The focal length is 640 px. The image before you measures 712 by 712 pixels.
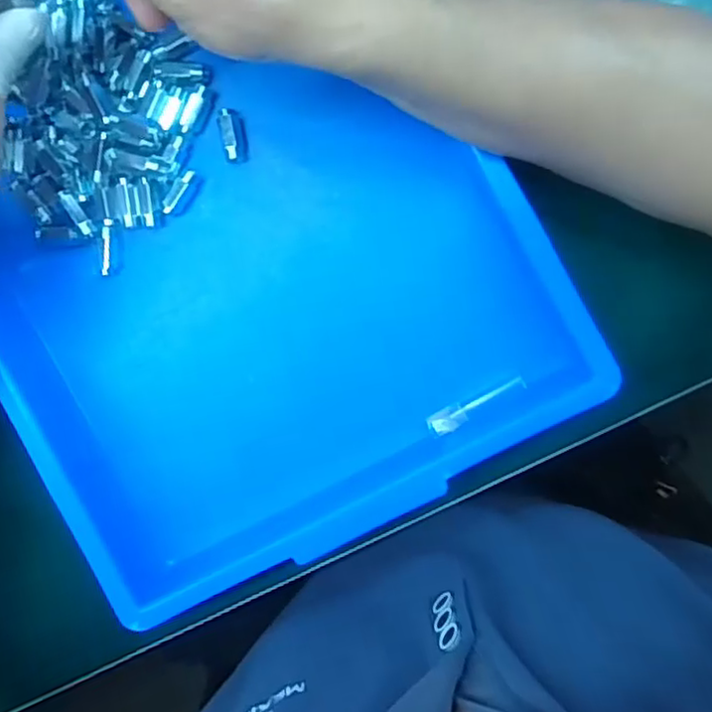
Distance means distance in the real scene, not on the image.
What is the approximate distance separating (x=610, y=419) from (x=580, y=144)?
6.50 inches

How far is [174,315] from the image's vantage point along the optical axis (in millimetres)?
374

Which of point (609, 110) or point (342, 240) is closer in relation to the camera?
point (609, 110)

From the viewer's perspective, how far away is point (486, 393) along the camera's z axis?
348mm

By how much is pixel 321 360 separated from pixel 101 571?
0.533ft

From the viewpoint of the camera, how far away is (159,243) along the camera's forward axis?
36.5 centimetres

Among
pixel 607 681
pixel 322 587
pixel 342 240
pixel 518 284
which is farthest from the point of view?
pixel 322 587

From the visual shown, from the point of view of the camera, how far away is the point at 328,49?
0.850 feet

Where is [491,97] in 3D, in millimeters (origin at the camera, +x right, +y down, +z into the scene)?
(56, -107, 262)

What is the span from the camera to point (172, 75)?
0.347 metres

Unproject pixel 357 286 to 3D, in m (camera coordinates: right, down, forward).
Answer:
(0.001, -0.039, 0.360)

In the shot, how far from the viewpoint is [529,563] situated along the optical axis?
0.970 feet

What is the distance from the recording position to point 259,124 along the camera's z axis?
0.352 meters

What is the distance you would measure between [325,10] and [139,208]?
16.5cm

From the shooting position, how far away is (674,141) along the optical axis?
268mm

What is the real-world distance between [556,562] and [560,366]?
0.095 metres

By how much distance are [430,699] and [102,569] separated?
195 mm

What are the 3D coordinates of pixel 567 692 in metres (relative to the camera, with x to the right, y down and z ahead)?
(0.075, 0.119, 0.230)

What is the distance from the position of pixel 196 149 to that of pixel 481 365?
0.645ft

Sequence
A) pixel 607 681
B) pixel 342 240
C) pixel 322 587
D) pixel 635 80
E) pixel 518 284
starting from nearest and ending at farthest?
pixel 607 681 < pixel 635 80 < pixel 518 284 < pixel 342 240 < pixel 322 587

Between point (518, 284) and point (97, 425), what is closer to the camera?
point (518, 284)

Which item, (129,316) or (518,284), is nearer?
(518,284)

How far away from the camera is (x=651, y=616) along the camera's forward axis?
23.7cm
